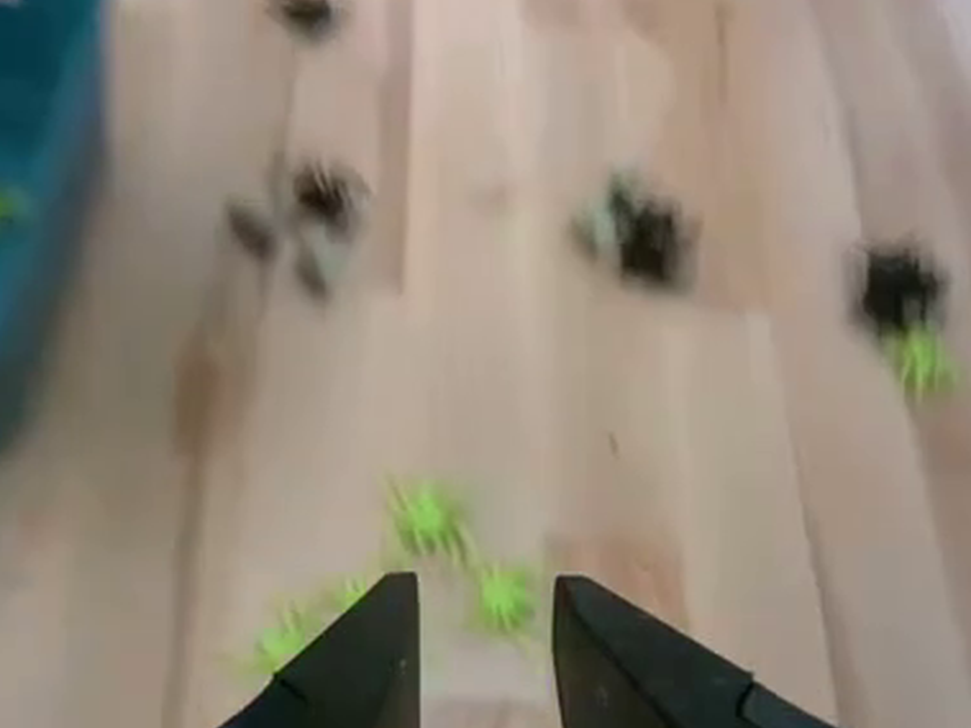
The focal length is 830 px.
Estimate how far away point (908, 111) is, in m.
0.348
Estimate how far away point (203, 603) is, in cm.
22.0
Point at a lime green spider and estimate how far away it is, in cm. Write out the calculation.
Location: (915, 352)
Edges: (905, 331), (938, 392)
Span in the image = √((938 − 905)² + (392 − 331)²) = 69 px
Actual span ≈ 2.4 cm
Distance = focal length × actual span ÷ span in the image = 830 × 2.4 ÷ 69 = 28.9 cm
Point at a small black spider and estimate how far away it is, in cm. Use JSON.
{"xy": [900, 303], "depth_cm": 30.1}
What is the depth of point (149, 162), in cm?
27.3
